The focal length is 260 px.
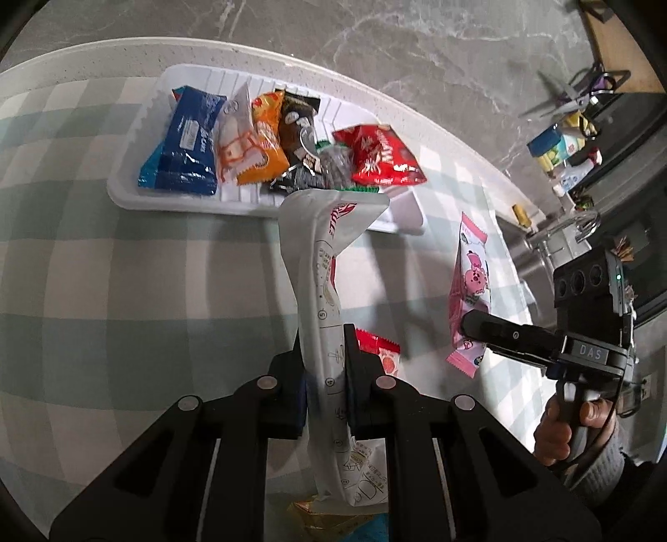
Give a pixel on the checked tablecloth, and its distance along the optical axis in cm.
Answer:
(104, 292), 13.1 cm

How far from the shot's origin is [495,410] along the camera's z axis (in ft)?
0.93

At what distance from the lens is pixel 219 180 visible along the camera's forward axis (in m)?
0.21

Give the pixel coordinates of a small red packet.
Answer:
(382, 350)

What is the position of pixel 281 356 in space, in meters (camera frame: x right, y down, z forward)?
(-0.018, 0.033, 0.095)

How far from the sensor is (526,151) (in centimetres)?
51.3

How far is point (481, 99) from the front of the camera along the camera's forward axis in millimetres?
353

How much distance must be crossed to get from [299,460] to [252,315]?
116 millimetres

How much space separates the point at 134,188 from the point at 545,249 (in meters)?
1.36

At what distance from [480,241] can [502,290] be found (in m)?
0.30

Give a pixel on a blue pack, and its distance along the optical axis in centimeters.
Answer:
(184,142), 16.5 centimeters

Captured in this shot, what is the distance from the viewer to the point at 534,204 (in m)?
0.86

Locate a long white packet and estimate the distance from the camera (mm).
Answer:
[321, 267], 104 mm

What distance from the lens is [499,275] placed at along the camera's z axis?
0.43 m

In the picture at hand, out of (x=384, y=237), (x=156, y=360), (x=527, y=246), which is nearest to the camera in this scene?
(x=156, y=360)

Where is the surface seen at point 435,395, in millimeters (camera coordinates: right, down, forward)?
(117, 134, 235)

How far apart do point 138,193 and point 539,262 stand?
5.039ft

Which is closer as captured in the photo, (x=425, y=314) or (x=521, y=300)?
(x=425, y=314)

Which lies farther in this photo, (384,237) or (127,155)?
(384,237)

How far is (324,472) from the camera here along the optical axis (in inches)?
3.18

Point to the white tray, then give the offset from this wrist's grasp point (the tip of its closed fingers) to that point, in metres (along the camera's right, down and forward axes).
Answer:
[400,217], offset (0.091, -0.098, 0.171)

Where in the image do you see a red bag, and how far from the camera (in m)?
(379, 156), 0.257 m

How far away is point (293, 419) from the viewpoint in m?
0.07
